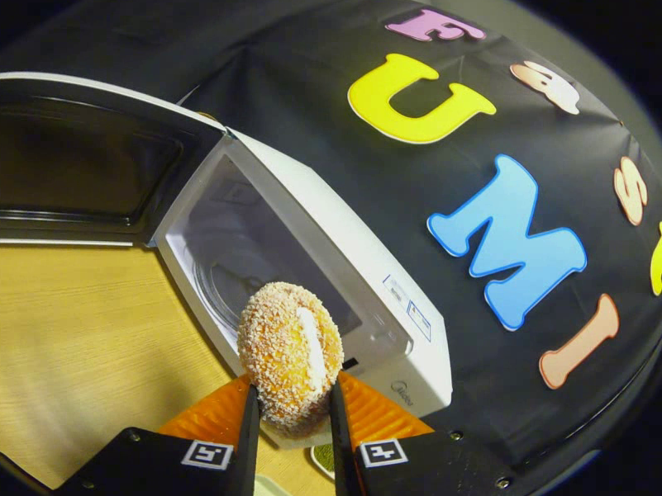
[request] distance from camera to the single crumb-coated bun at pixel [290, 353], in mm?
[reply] 116 mm.
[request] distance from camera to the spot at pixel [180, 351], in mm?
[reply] 250 mm.
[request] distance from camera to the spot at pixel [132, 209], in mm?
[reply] 248 mm.
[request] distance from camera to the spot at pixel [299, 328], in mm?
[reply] 124 mm.
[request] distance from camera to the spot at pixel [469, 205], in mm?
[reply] 448 mm.
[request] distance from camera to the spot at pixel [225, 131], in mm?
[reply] 240 mm.
